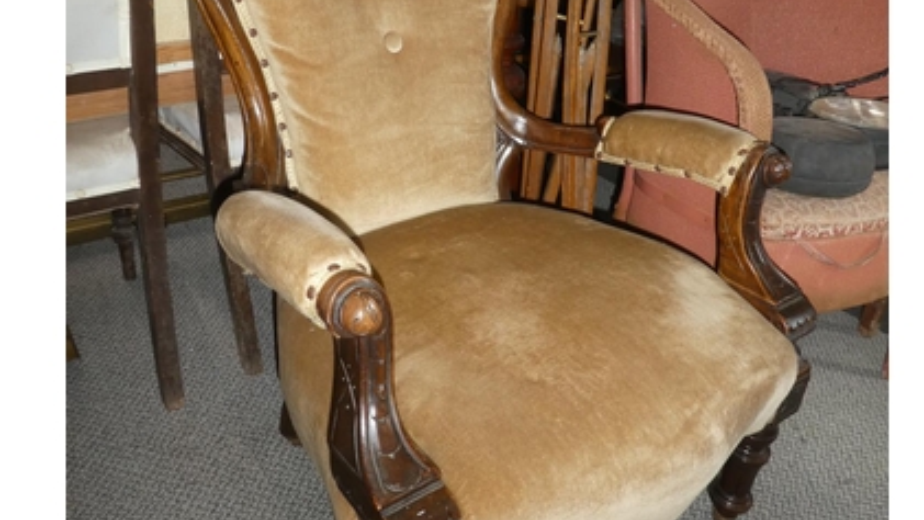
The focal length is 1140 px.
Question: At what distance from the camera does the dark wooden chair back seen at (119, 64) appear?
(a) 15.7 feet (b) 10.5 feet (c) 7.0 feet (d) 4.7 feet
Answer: d

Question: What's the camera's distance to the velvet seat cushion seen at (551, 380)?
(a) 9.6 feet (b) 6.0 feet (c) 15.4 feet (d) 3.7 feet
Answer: d

